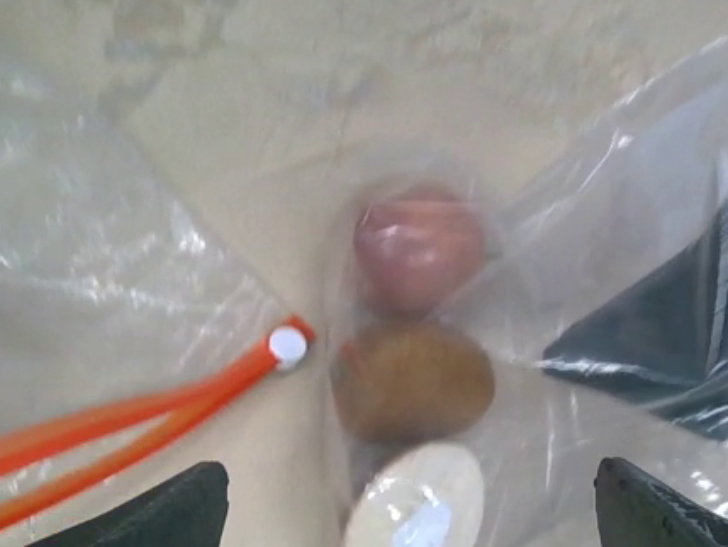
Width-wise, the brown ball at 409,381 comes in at 4.7 cm.
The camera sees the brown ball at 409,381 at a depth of 25.9 cm.
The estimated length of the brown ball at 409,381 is 6.7 cm.
